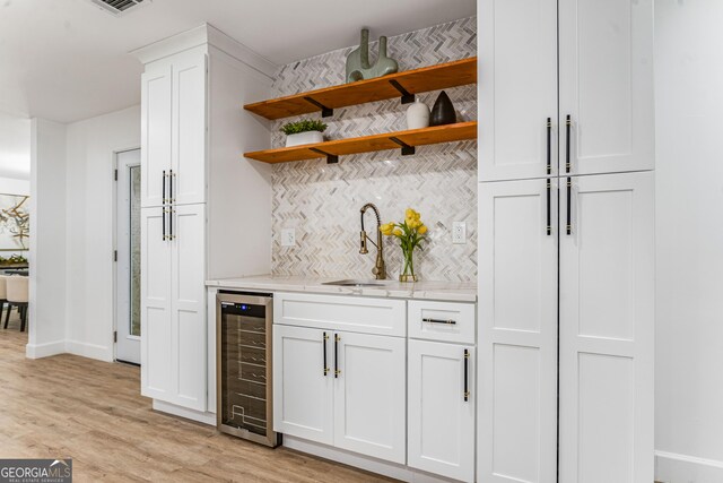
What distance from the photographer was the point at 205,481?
215 centimetres

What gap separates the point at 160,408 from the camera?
10.1 feet

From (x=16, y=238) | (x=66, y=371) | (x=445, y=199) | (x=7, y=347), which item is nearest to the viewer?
(x=445, y=199)

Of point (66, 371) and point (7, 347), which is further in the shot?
point (7, 347)

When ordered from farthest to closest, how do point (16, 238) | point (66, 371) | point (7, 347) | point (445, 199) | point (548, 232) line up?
point (16, 238)
point (7, 347)
point (66, 371)
point (445, 199)
point (548, 232)

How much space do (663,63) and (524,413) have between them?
1887 mm

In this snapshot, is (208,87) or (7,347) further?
(7,347)

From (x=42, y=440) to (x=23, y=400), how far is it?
950 mm

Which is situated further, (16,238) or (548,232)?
(16,238)

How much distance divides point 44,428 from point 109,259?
2.07m

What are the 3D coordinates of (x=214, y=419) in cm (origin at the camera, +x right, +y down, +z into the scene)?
(-96, 116, 281)

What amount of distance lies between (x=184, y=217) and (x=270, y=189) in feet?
2.29

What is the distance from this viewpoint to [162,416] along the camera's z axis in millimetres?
2992

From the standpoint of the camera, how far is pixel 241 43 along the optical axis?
2.95 metres

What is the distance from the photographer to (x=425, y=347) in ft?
6.83

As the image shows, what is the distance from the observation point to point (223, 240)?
9.49ft

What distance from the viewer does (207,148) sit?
2775mm

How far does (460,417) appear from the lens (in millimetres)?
2008

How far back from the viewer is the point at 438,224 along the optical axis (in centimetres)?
265

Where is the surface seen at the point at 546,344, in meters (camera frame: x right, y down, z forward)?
(0.80, 0.44, 1.86)

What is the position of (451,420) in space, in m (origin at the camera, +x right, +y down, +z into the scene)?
(0.42, 0.84, 2.03)

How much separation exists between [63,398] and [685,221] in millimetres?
4328

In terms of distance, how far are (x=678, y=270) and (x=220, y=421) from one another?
2722 mm
